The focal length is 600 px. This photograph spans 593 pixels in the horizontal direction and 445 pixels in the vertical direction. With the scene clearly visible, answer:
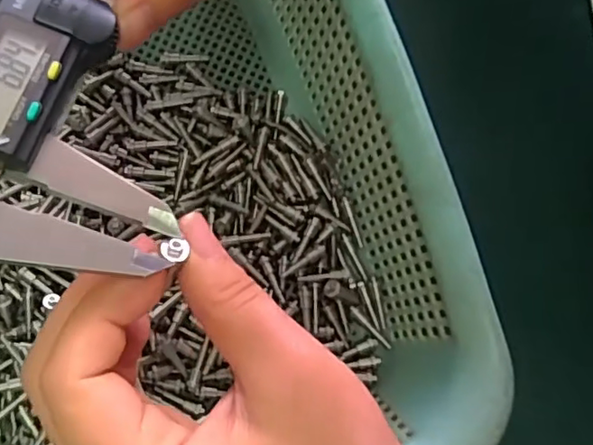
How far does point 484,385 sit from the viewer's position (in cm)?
22.2

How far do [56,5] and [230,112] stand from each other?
0.445 ft

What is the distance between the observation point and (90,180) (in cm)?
15.4

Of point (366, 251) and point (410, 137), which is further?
point (366, 251)

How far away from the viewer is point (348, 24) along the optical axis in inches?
9.73

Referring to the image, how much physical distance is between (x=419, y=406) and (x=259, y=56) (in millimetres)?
180

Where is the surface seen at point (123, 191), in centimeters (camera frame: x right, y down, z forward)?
(-4.8, -0.8, 15.6)

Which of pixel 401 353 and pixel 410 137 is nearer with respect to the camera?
pixel 410 137

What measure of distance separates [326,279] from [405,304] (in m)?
0.036

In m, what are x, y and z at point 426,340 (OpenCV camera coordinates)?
(0.049, 0.046, 0.249)

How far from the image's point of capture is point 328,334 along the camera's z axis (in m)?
0.278

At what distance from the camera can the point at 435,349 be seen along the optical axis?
240 millimetres

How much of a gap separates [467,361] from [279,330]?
3.73 inches

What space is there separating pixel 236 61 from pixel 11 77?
0.542ft

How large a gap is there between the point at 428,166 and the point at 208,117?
10.9 cm

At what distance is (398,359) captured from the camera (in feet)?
0.878

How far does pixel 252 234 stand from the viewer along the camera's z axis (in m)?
0.279

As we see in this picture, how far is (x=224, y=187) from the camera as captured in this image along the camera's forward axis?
0.286 metres

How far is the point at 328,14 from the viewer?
0.259m

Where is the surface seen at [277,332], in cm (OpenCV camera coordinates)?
(-0.6, 2.9, 15.8)
